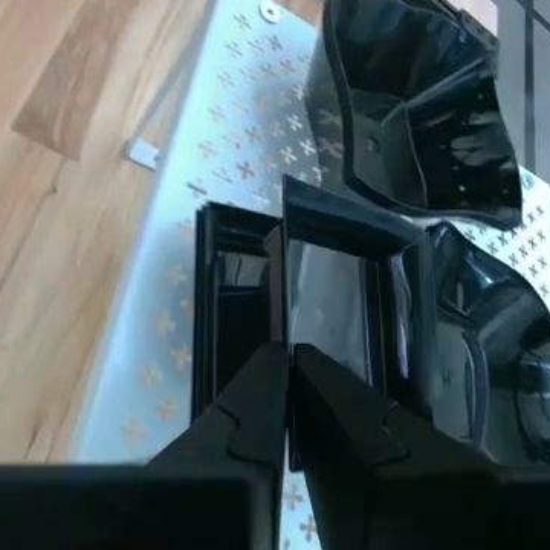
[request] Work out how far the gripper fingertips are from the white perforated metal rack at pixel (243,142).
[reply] 10.1 centimetres
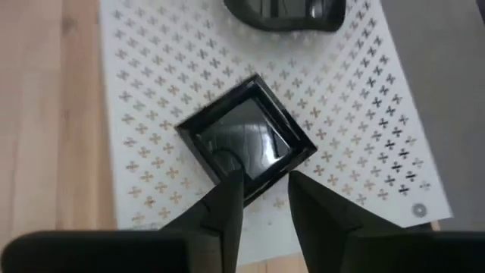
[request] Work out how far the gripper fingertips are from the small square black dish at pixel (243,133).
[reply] 5.3 centimetres
